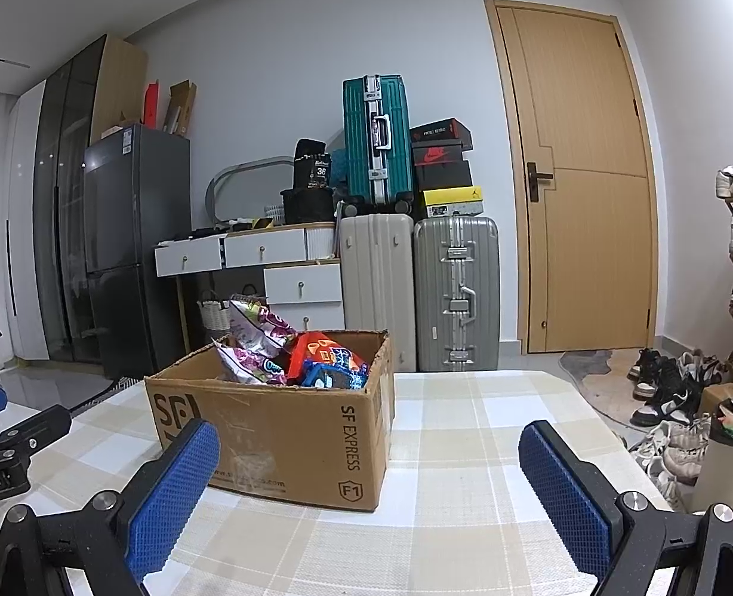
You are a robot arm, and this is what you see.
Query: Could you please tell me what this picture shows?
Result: It shows a cardboard box holding colourful snack packets on a checked tabletop, with suitcases, a dressing table, a fridge and a wooden door in the room behind.
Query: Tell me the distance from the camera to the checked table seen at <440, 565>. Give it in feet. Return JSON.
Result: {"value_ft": 0.6}
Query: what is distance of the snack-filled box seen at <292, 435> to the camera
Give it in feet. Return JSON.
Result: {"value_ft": 0.8}
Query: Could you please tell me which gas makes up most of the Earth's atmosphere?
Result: Nitrogen.
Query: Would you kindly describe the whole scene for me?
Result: A room is seen from behind a pair of blue-padded gripper fingers, with an open cardboard box of bright packets on a table covered in a checked cloth. Behind it are a dark fridge, a white dressing table with drawers, and suitcases with shoe boxes stacked on top. On the right are a closed wooden door and a pile of shoes on the floor.
